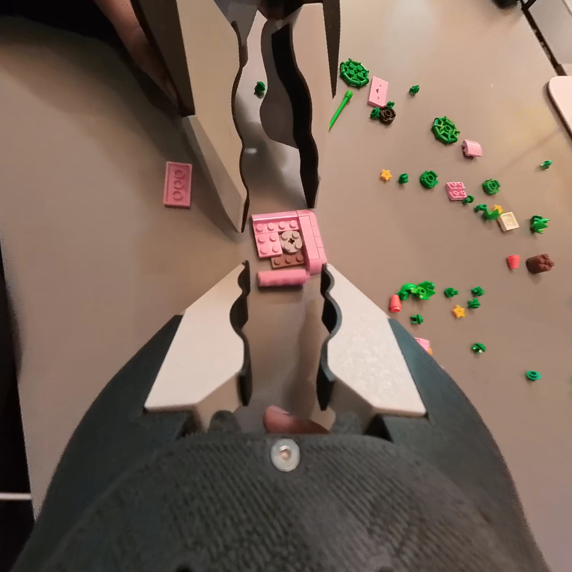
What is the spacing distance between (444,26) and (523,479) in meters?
0.449

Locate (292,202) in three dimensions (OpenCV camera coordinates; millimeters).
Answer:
(5, -63, 183)

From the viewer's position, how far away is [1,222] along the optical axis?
0.449 ft

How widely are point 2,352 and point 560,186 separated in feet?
1.562

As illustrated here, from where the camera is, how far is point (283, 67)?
0.132 metres

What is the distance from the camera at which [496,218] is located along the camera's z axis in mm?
226

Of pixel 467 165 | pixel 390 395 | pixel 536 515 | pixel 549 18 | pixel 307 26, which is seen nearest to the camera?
pixel 390 395

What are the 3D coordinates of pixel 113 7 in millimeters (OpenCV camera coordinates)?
(-82, -133, 116)

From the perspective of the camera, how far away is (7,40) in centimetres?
16.0

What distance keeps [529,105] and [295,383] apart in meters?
0.409

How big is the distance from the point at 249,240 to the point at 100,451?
13.4 cm

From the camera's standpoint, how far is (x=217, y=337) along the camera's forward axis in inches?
3.27

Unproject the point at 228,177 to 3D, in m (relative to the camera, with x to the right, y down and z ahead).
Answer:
(-0.030, -0.058, 0.128)

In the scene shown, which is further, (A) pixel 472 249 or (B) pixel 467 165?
(B) pixel 467 165

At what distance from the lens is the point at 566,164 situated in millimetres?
273

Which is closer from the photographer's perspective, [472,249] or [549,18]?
[472,249]

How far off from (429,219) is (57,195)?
0.269 metres

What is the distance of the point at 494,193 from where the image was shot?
0.757 ft

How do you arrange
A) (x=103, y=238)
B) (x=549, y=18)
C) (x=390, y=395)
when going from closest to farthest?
1. (x=390, y=395)
2. (x=103, y=238)
3. (x=549, y=18)

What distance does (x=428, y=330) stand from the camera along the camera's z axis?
18.4cm

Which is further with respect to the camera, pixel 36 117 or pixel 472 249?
pixel 472 249

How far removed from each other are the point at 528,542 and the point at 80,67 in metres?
0.296

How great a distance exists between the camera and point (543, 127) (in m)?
0.279
